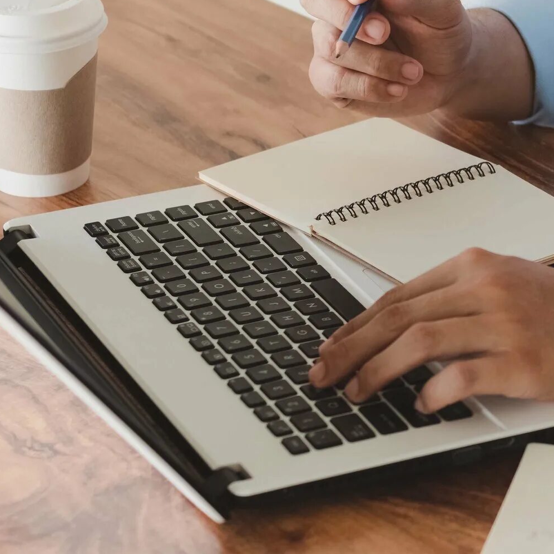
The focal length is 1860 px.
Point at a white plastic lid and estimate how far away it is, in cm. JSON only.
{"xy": [28, 11], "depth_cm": 107.2}
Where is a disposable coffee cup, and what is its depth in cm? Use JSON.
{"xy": [34, 74], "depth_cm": 108.2}
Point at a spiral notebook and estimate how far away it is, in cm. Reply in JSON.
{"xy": [404, 198], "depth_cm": 109.7}
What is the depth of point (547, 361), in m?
0.93
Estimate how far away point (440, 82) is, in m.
1.20
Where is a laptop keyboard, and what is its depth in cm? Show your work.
Pixel: (257, 317)
Edges: (135, 214), (396, 432)
Apparent size = sqrt((396 - 135)^2 + (432 - 214)^2) = 340 px
Physical size: about 18.1 cm
Distance = focal length * physical size / apparent size = 1860 * 18.1 / 340 = 99.0 cm
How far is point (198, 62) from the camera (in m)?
1.30
